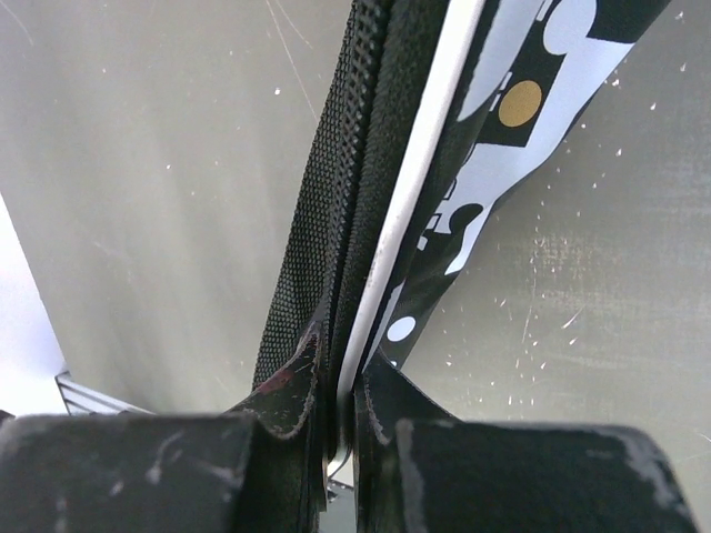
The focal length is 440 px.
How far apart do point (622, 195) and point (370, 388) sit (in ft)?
0.546

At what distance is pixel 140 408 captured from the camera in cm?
56.5

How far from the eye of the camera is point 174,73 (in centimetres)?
33.1

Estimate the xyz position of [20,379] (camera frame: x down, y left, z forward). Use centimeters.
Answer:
(16.8, 51.6, 66.3)

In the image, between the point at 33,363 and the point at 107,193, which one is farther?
the point at 33,363

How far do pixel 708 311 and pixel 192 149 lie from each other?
0.346 meters

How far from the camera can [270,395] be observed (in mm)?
84

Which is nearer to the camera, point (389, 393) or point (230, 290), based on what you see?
point (389, 393)

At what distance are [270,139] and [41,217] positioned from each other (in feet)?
1.404

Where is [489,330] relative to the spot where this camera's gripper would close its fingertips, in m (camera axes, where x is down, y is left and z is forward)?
(0.015, -0.081, 0.102)

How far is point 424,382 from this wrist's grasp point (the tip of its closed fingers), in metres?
0.159

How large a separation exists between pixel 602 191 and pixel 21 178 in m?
0.649

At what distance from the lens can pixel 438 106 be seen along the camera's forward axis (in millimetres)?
64

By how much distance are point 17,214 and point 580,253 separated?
27.39 inches

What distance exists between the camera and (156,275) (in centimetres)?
43.9

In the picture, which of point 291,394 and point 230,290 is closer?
point 291,394

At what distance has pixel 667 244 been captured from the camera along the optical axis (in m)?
0.190

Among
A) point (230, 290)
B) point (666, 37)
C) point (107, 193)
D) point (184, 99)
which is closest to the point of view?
point (666, 37)

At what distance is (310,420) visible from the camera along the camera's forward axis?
7.1cm

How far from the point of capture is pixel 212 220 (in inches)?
14.23

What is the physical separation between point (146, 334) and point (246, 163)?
0.910 ft

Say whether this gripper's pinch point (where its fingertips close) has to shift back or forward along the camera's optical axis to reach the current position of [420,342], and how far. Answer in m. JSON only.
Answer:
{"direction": "forward", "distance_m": 0.133}

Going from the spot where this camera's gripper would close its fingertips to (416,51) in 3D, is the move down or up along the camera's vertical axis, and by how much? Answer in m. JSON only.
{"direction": "up", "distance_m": 0.052}

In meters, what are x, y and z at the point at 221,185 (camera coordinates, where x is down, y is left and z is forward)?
(-0.066, 0.105, 0.342)

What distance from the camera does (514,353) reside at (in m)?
0.247

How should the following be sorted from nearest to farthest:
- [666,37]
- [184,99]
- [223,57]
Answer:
[666,37] → [223,57] → [184,99]

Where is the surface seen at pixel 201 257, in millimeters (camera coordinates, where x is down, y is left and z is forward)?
(-12, 136, 385)
